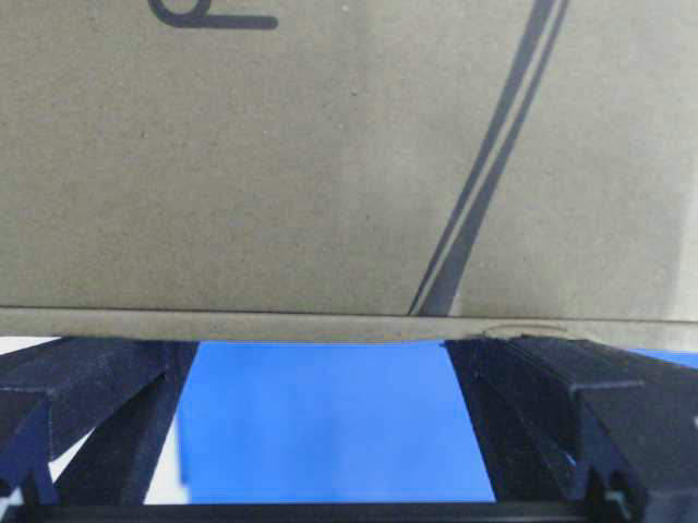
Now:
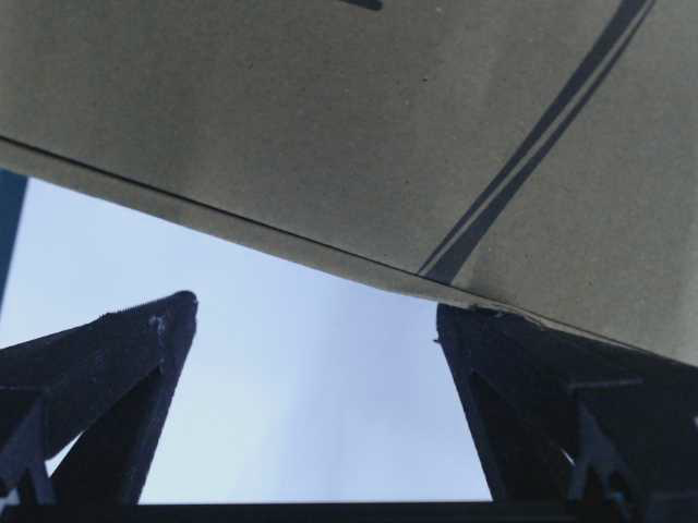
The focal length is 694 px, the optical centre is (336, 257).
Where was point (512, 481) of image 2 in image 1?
on the gripper
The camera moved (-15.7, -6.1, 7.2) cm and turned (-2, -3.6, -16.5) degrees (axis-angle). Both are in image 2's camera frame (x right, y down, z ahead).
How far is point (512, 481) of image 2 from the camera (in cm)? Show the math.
Match in image 1: it moves with the camera, so can't triangulate
Depth ≈ 12.3 cm
